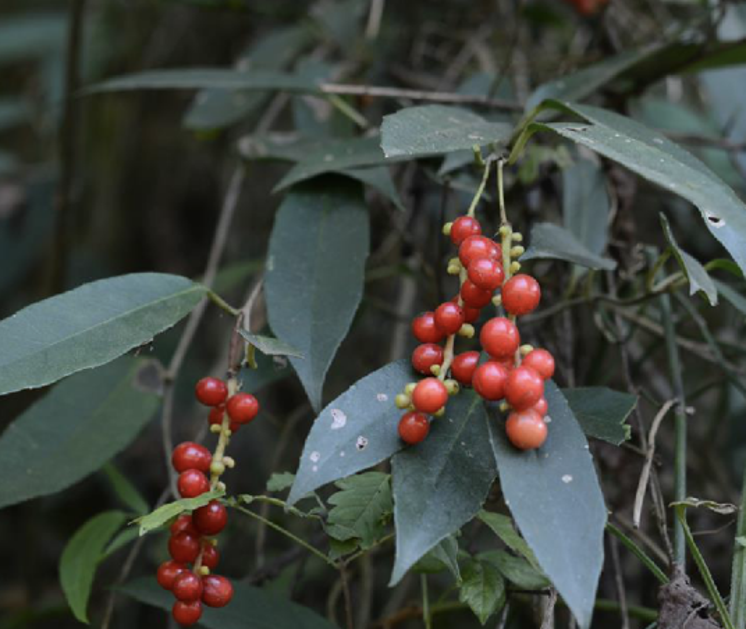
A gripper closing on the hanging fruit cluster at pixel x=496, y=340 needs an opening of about 3.4 centimetres.
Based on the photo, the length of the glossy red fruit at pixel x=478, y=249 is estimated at 1.1 centimetres.
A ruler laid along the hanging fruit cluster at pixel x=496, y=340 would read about 6.2 centimetres.
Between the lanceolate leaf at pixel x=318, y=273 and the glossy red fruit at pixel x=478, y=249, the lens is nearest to the glossy red fruit.
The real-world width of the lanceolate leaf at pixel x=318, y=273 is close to 2.9 centimetres.
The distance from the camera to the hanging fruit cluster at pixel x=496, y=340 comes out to 32.4 centimetres.
